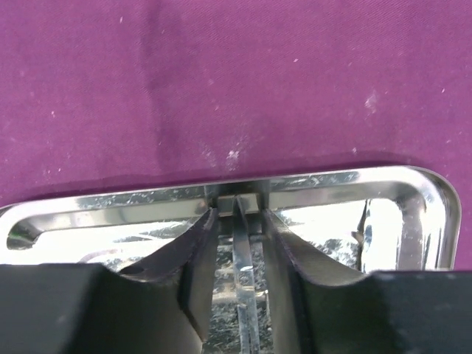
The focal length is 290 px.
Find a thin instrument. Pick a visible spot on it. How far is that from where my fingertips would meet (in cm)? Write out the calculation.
Where the fingertips would meet: at (239, 216), depth ≈ 14.9 cm
Thin instrument: at (243, 258), depth ≈ 15.7 cm
Forward = object depth - fingertip depth = 15.7 - 14.9 = 0.8 cm
Right of the fingertips ≈ 0.2 cm
Down from the fingertips ≈ 2.4 cm
Straight-line distance = √(forward² + right² + down²) = √(0.8² + 0.2² + 2.4²) = 2.5 cm
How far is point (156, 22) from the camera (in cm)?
12.0
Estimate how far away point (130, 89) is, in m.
0.13
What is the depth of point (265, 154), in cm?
14.0
